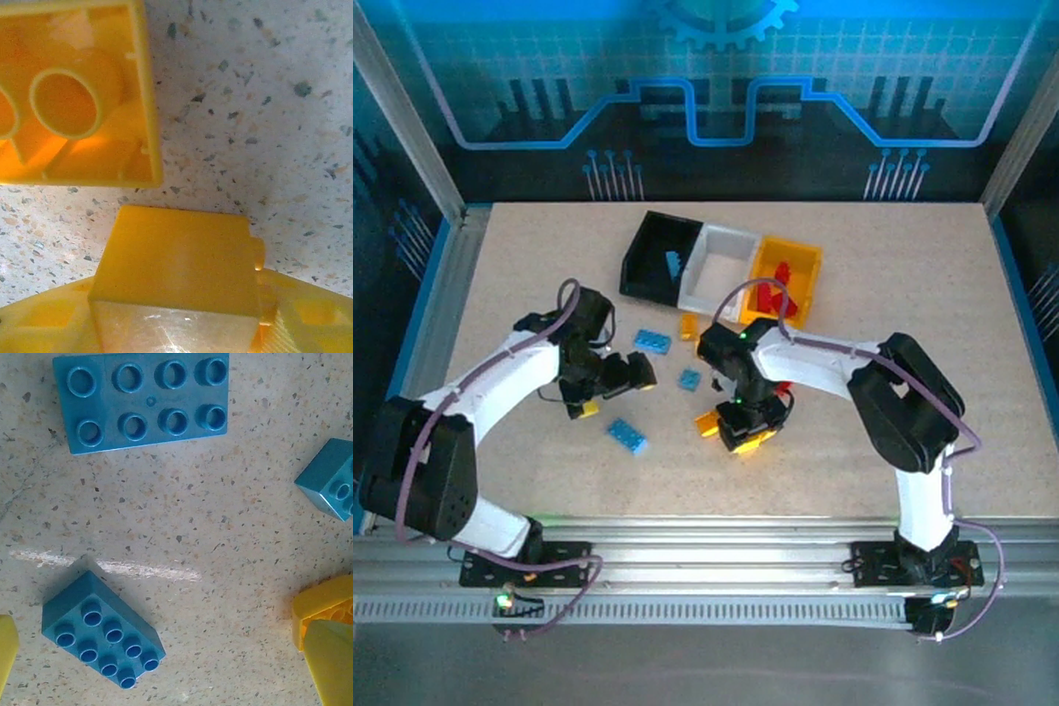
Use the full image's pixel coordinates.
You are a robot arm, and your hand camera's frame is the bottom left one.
| the tipped yellow lego at (338, 604) offset from gripper (L/R) | 0.119 meters right |
| measured fingertip distance to the small blue lego at (344, 479) | 0.126 meters |
| the tipped yellow lego at (338, 604) approach depth from the gripper tips | 0.081 meters |
